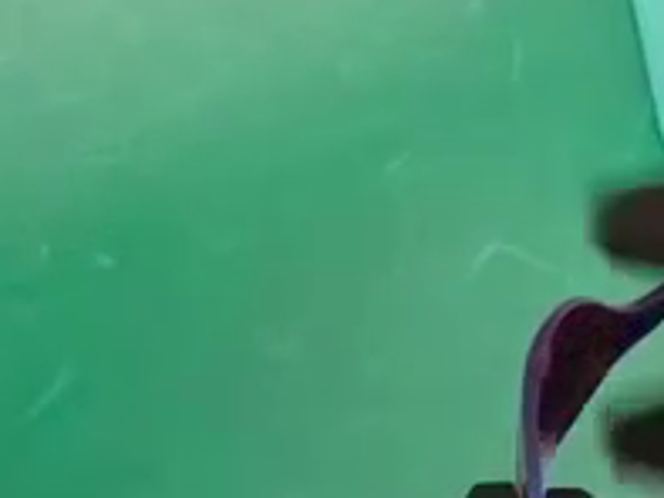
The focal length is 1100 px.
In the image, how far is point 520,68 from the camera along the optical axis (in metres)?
0.349

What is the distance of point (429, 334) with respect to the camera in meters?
0.316

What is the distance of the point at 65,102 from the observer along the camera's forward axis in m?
0.252

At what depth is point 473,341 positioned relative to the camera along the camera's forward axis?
0.327 meters

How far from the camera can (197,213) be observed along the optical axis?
0.270m

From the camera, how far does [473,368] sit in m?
0.326

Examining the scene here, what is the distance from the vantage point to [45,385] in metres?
0.243

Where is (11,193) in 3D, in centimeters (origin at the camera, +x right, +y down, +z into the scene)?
(-6.8, -1.1, 24.2)

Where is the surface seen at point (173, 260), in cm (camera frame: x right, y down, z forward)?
(-3.7, 0.3, 26.5)

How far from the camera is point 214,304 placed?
0.271 m

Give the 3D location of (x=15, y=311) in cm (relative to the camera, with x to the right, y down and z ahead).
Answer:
(-6.7, 1.4, 24.0)

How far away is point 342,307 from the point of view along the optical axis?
0.970 feet
